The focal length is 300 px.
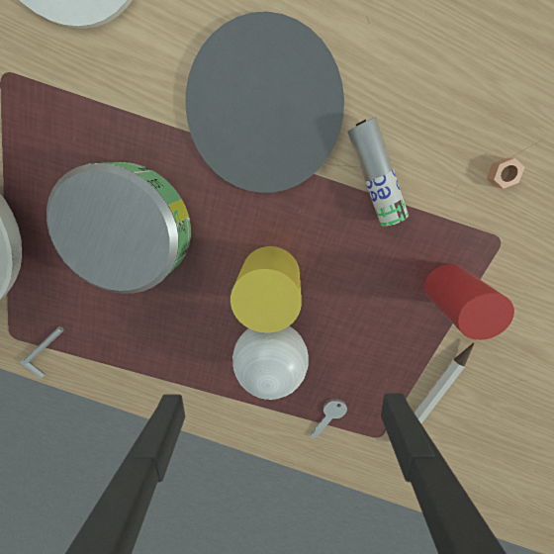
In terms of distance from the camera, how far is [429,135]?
0.639ft

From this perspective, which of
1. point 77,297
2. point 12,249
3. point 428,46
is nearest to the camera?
point 428,46

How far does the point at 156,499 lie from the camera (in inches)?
52.21

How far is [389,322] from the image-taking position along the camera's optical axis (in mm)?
246

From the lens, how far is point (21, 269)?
0.797 ft

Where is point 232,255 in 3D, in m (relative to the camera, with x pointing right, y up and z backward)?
(-0.033, 0.016, -0.230)

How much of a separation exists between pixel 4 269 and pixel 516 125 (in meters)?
0.372

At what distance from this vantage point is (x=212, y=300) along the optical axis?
9.66 inches

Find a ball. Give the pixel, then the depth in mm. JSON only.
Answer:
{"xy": [270, 362], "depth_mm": 202}

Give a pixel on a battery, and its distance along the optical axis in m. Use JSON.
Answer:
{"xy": [378, 171], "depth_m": 0.187}

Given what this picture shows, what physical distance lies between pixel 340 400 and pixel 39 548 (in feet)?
7.032

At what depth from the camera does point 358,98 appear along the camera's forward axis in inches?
7.44

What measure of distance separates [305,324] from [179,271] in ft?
0.358

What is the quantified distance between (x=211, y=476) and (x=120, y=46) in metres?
1.450

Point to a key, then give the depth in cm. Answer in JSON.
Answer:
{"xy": [330, 414], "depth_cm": 28.1}

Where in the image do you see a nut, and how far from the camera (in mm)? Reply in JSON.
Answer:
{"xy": [511, 176], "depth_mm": 197}

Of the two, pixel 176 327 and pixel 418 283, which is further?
pixel 176 327

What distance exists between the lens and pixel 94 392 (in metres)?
0.289

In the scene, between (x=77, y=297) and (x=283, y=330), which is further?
(x=77, y=297)

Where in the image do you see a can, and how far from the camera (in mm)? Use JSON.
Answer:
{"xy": [118, 226], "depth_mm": 190}

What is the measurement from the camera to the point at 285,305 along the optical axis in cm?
19.0

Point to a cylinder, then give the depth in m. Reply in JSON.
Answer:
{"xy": [267, 291], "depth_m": 0.187}

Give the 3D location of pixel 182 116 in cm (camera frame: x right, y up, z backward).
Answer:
(-6.1, 10.4, -19.7)
